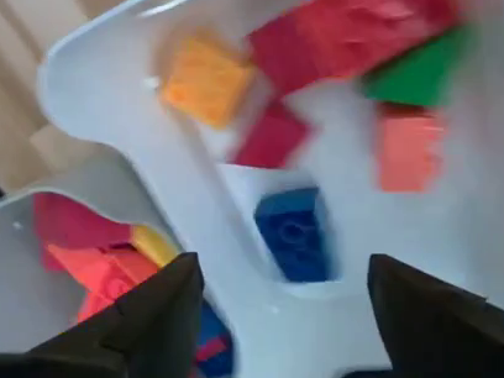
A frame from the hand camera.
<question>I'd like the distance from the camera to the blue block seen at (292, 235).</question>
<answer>20.9 centimetres</answer>
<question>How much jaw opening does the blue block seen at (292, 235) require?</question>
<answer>3.2 centimetres</answer>
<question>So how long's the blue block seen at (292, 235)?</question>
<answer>5.2 centimetres</answer>
